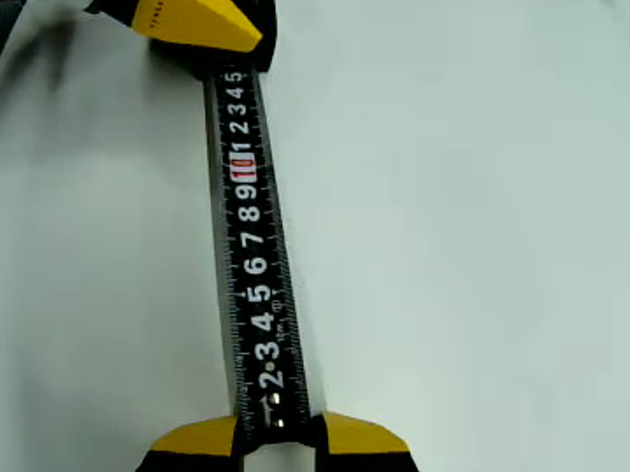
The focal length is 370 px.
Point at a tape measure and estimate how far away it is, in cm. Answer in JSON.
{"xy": [258, 300], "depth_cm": 11.9}
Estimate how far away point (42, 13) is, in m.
0.201
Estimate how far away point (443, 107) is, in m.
0.169
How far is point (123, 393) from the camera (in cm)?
12.8
